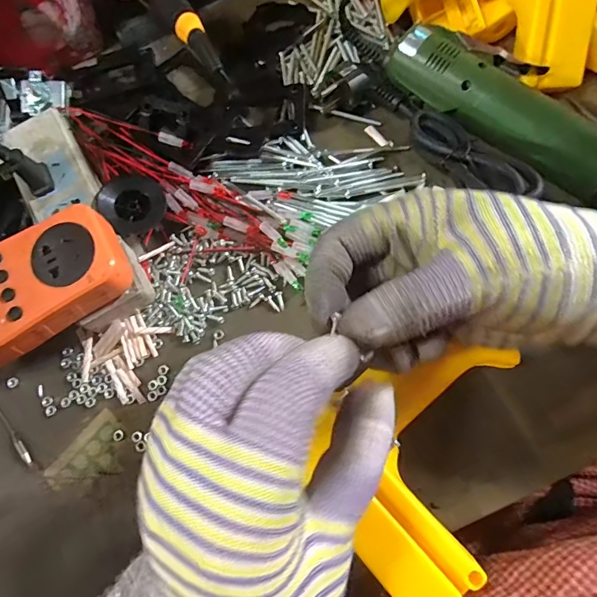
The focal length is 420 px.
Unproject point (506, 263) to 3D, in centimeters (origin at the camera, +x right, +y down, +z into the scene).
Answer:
(7.9, -1.4, 16.9)

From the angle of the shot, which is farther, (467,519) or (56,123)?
(56,123)

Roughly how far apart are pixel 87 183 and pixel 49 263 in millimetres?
84

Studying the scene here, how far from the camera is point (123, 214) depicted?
11.68 inches

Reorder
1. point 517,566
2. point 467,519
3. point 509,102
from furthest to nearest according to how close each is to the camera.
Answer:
point 509,102, point 467,519, point 517,566

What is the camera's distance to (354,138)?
345 mm

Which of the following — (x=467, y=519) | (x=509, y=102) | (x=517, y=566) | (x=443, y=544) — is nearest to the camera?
(x=443, y=544)

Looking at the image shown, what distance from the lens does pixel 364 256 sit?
201 mm

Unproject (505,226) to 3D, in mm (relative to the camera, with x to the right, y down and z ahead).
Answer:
(81, -29, 175)

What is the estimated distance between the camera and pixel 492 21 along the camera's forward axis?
34.3cm

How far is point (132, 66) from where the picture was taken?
1.161 ft

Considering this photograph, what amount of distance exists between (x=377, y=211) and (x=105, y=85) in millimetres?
299

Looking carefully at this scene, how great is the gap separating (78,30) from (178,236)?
208mm

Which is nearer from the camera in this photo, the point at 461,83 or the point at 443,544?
the point at 443,544

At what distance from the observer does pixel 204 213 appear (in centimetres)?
31.0

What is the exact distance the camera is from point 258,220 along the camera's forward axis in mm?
309

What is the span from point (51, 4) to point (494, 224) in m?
0.374

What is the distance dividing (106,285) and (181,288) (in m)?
0.065

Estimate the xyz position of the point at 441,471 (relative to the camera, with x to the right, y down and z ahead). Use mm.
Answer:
(88, 109, 274)

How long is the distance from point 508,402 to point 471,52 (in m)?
0.242

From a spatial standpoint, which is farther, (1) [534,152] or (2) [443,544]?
(1) [534,152]

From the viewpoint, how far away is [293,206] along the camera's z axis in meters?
0.317

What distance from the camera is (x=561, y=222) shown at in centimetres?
17.5
